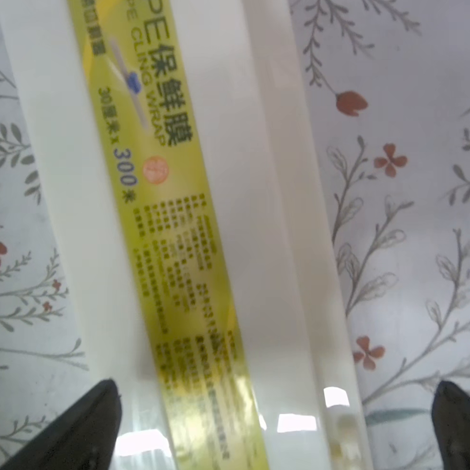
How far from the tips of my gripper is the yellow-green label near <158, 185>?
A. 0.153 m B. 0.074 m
B.
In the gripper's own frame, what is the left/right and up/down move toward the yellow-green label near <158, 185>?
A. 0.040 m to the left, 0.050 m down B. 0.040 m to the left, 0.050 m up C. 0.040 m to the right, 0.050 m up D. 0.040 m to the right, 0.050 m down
B.
